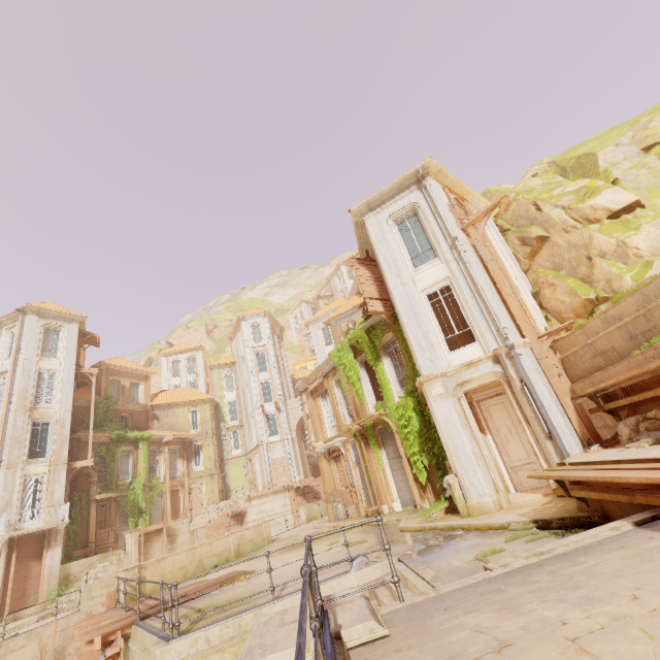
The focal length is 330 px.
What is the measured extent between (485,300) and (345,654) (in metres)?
10.6

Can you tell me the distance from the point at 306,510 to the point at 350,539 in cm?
1281

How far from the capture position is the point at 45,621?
17078mm

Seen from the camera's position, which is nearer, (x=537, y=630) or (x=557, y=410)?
(x=537, y=630)

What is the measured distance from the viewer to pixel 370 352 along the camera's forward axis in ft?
58.4

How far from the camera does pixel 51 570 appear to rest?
2073 cm

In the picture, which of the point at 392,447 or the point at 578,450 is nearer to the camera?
the point at 578,450

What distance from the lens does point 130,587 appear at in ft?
39.9

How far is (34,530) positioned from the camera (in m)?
20.2

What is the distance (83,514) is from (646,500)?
32.9 m

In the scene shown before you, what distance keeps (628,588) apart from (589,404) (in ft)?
31.5

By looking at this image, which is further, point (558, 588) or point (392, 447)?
point (392, 447)

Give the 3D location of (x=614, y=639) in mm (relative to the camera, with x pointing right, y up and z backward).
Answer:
(2183, -2381, -2535)

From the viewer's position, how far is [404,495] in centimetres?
1588

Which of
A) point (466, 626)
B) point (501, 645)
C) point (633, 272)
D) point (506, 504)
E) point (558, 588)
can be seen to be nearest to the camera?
point (501, 645)

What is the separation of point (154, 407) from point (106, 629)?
3069 centimetres

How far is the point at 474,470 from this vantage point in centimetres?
1037

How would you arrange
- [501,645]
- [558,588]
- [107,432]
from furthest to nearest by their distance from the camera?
[107,432], [558,588], [501,645]

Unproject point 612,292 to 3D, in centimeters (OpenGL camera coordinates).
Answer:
(1026, 137, -1201)

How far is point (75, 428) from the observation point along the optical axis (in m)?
29.0

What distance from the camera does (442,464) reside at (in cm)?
1340

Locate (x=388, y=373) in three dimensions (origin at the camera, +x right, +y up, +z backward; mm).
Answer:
(2974, -2237, -16844)

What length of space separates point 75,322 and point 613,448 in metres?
35.5
